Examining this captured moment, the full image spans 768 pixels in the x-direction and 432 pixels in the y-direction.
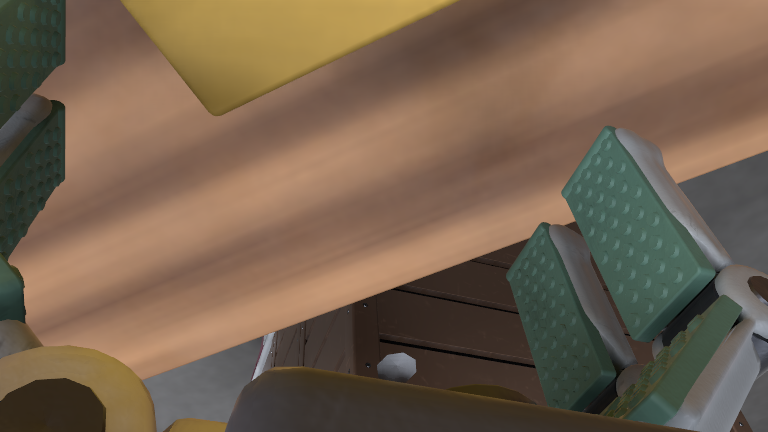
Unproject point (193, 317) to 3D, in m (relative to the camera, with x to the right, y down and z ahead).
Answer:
(-0.075, 0.040, 0.232)

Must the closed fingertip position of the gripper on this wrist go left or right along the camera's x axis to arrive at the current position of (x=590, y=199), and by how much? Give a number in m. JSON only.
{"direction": "right", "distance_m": 0.058}

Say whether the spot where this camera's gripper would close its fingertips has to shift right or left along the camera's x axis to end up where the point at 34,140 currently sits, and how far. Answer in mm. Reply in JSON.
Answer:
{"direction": "left", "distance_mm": 55}

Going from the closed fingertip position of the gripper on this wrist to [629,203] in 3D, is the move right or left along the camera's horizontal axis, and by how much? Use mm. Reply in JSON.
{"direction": "right", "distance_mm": 61}

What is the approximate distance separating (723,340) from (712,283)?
0.75 inches

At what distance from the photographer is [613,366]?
0.119m

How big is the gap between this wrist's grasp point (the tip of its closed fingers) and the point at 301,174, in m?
0.057

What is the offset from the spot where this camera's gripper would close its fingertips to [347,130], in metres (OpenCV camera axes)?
(0.001, -0.011, 0.045)

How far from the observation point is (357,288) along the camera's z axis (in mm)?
227

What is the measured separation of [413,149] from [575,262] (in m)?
0.066

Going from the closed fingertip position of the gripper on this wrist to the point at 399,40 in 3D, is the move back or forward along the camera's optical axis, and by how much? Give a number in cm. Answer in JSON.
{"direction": "forward", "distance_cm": 2.8}

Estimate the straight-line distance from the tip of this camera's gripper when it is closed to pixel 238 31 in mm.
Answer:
37

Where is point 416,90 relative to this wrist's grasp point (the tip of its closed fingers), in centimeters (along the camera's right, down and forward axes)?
(2.1, -2.2, 3.8)

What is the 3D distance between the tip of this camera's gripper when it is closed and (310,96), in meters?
0.043

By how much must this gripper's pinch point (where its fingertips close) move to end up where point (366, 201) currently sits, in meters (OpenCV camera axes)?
(0.006, 0.010, 0.064)

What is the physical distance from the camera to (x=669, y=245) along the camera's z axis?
0.106m

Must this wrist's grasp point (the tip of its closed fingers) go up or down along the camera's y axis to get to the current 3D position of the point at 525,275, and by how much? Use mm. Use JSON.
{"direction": "down", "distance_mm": 30}

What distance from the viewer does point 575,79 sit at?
173 mm

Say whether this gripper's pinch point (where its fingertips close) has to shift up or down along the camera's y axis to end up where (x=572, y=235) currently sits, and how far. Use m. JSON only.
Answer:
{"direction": "down", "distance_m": 0.020}

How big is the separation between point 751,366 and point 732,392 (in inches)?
0.41
